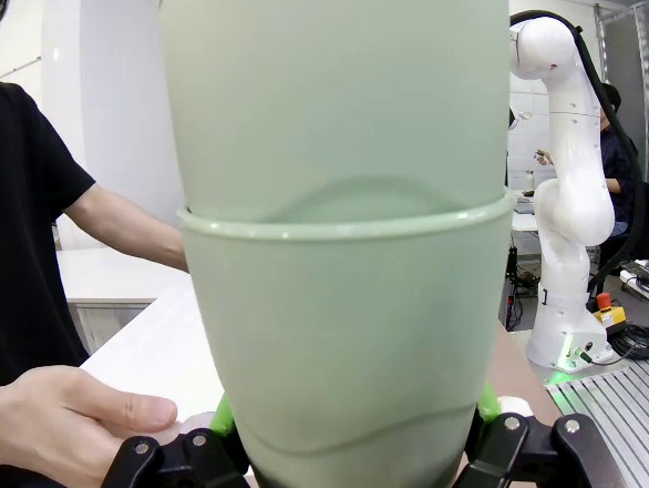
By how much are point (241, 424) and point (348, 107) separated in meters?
0.080

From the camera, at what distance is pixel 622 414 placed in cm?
56.9

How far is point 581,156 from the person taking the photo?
0.631 m

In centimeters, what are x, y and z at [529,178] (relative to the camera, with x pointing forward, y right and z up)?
(287.7, 162.8, 52.8)

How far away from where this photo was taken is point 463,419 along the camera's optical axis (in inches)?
3.64

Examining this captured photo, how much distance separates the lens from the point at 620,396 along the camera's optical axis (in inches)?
24.45

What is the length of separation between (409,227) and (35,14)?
13.933 ft

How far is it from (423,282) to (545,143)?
3752 millimetres

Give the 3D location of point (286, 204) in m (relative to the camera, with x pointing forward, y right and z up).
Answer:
(0.068, -0.007, 0.007)

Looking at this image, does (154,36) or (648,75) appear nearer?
(154,36)

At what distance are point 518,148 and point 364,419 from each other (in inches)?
142.15

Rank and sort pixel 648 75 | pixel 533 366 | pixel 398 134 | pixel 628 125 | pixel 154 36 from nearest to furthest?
pixel 398 134 < pixel 533 366 < pixel 154 36 < pixel 648 75 < pixel 628 125

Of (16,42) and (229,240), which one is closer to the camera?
(229,240)

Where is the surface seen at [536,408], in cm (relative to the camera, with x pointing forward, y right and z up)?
(47.0, 29.4, -22.7)

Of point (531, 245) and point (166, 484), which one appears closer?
point (166, 484)

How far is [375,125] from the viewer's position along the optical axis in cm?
6.3

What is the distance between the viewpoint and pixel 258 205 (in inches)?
2.78

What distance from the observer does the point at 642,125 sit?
8.780ft

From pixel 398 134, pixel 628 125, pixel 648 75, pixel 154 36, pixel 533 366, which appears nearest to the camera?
pixel 398 134

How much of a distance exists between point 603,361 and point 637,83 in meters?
3.364

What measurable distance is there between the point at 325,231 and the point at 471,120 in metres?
0.034

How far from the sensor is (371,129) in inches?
2.49

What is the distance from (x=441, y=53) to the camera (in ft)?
0.201
